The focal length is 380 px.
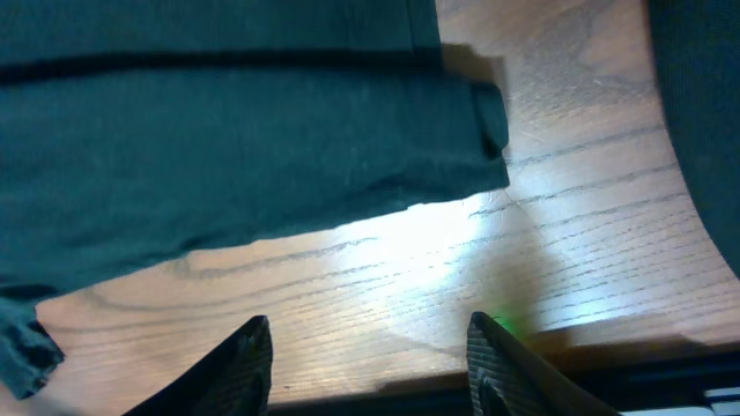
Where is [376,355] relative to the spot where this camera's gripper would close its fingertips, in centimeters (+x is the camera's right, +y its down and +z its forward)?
(0.7, 6.9, 16.5)

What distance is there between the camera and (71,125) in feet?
0.572

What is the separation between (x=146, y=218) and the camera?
20.3cm

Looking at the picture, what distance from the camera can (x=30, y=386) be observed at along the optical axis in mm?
378

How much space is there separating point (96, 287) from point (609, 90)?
0.333 m

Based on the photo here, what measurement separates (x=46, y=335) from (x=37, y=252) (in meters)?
0.151

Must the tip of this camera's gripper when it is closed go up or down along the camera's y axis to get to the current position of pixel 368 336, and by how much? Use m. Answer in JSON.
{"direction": "down", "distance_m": 0.052}

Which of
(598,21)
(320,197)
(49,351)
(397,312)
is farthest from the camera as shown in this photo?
(49,351)

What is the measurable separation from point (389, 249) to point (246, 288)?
10.3 cm

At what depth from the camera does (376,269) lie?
0.215 meters

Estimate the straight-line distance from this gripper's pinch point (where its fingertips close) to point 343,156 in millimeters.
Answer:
91

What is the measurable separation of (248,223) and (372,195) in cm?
7.1

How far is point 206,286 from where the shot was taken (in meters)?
0.249

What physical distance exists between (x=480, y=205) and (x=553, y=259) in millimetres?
50

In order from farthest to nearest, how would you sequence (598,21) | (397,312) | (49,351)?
(49,351), (397,312), (598,21)

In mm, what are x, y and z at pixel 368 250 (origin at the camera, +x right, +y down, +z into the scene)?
(1, 24, 207)

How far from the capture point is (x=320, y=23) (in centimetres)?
14.2

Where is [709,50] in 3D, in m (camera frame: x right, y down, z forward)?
(0.114, -0.052, 0.124)

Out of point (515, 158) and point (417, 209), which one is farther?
point (417, 209)

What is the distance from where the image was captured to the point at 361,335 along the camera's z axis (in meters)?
0.250

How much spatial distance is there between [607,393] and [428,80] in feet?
0.697

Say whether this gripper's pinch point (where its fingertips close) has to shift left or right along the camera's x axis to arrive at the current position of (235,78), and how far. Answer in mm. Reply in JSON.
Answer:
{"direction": "left", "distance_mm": 54}

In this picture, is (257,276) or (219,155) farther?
(257,276)

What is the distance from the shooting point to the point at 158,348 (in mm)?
304

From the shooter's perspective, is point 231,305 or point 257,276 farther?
point 231,305

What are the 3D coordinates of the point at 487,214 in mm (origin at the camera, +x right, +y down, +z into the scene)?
(58, 4, 181)

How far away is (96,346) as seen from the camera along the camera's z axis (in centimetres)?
32.0
